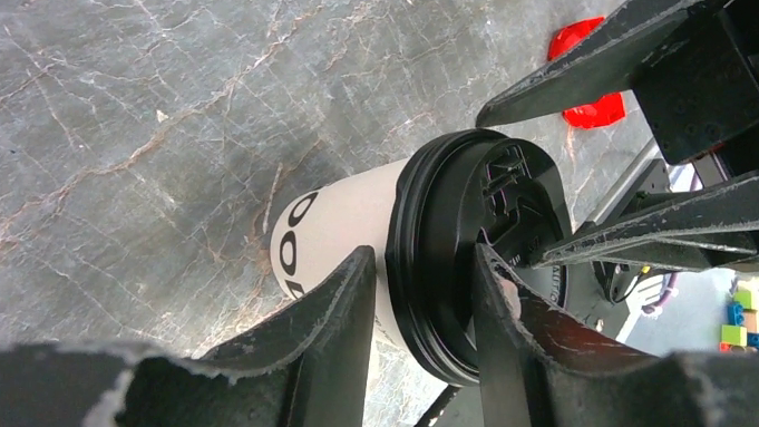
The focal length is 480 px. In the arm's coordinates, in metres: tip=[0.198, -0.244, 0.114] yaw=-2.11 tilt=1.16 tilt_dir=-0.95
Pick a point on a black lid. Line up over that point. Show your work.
Black lid: at (480, 190)
Going straight down, the gripper lands at: (421, 256)
Gap right in the image ≈ 0.014 m
Gap up in the image ≈ 0.021 m
Image right, in the arm's axes = (cos(yaw), sin(yaw)) = (cos(-2.11), sin(-2.11)) = (-0.513, -0.858)
Image up, in the arm's axes = (-sin(yaw), cos(yaw)) = (0.858, -0.513)
Move = gap right × image right + gap up × image up = 0.014 × (-0.513, -0.858) + 0.021 × (0.858, -0.513) = (0.011, -0.023) m
New position = tip + move = (0.198, -0.244) + (0.011, -0.023) = (0.209, -0.267) m
Length of the move = √(0.011² + (-0.023)²) = 0.025 m
Lined up before moving (within 0.02 m)? 0.025 ≥ 0.02, so no
